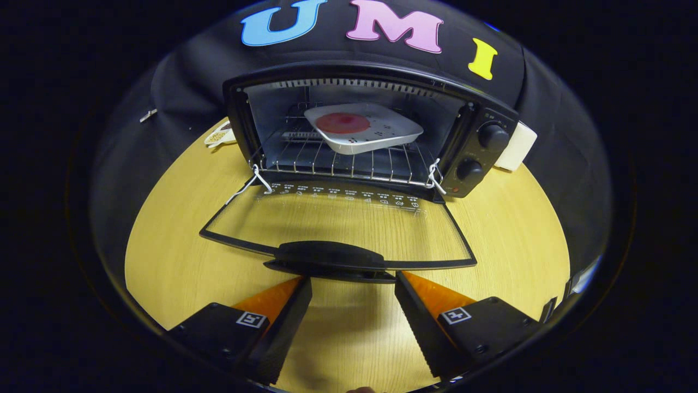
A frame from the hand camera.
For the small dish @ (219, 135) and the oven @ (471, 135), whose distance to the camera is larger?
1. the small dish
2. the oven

1.

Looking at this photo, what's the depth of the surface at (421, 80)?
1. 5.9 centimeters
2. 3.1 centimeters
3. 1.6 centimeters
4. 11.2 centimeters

4.

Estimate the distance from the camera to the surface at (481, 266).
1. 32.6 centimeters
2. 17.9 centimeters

2.

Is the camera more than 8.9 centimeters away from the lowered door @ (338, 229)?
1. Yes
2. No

1.

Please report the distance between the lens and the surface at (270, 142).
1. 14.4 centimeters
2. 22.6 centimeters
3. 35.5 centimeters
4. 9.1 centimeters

2.

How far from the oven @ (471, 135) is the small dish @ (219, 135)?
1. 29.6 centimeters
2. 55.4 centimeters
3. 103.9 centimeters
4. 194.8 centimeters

2.

